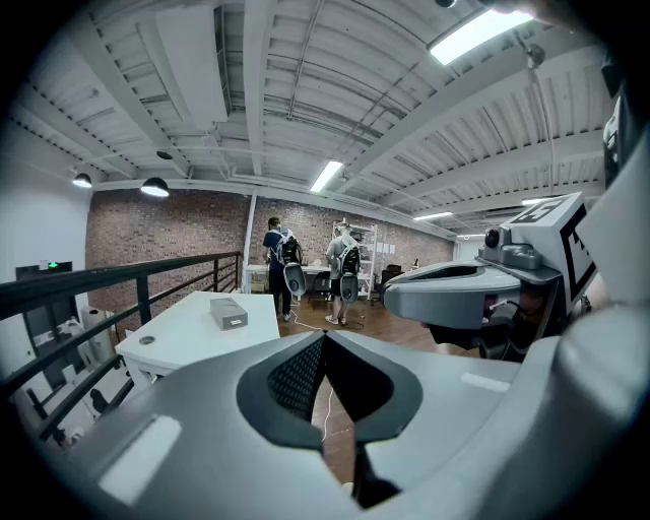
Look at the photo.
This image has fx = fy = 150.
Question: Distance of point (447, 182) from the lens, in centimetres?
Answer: Around 230.1 centimetres.

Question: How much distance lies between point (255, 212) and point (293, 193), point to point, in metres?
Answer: Around 1.012 metres, point to point.

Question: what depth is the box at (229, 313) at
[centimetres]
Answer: It's about 56.6 centimetres away.

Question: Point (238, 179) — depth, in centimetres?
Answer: 284.3 centimetres from the camera.

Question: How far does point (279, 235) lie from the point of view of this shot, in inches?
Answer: I'd say 79.7 inches.

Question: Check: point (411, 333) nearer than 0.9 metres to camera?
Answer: No

